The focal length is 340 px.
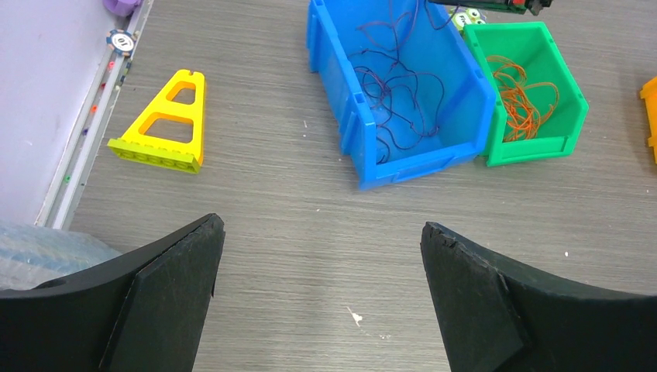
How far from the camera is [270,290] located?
0.360 meters

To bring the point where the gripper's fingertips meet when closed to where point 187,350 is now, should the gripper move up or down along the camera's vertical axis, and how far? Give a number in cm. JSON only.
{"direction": "down", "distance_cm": 3.6}

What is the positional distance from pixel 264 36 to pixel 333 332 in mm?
409

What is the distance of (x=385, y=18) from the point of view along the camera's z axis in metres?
0.461

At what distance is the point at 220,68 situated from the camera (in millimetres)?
459

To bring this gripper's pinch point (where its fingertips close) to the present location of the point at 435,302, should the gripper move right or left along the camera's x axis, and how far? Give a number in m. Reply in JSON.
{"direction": "right", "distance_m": 0.045}

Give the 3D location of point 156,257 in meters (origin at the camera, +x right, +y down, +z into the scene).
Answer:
(-0.049, 0.020, 0.094)

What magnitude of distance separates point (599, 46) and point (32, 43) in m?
0.819

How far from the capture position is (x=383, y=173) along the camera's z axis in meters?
0.363

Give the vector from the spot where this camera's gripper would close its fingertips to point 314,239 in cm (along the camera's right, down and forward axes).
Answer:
(-1.2, 4.2, 23.6)

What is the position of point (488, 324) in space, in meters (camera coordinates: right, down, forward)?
(0.042, 0.036, 0.087)

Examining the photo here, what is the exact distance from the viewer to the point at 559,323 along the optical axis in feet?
0.200

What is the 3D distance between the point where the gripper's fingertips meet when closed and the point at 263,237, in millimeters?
245

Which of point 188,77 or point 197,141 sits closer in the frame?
point 197,141

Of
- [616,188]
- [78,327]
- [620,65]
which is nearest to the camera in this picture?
[78,327]

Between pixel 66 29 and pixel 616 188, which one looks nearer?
pixel 66 29

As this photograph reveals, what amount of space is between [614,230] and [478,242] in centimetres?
19.4

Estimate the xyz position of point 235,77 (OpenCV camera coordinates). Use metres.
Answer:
(-0.126, -0.150, 0.456)

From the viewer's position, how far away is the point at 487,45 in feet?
1.491

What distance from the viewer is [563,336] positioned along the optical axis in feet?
0.197

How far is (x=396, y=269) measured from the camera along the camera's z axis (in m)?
0.383

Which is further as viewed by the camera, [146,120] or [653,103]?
[653,103]

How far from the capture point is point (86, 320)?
0.064 meters

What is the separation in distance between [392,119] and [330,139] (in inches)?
3.57

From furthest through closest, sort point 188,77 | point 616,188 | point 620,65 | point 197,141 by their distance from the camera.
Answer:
point 620,65, point 616,188, point 188,77, point 197,141

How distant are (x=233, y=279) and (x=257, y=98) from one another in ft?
0.774

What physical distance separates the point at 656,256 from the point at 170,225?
60.2 cm
